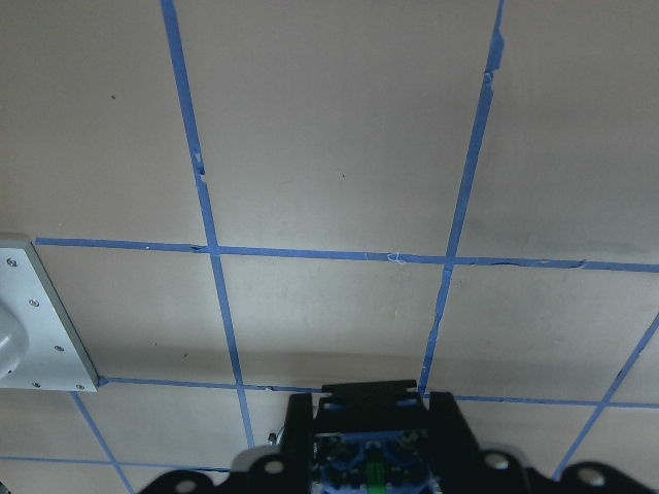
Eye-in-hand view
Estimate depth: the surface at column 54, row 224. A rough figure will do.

474 mm

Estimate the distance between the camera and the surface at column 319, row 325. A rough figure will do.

550 mm

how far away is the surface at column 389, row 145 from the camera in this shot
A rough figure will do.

402 mm

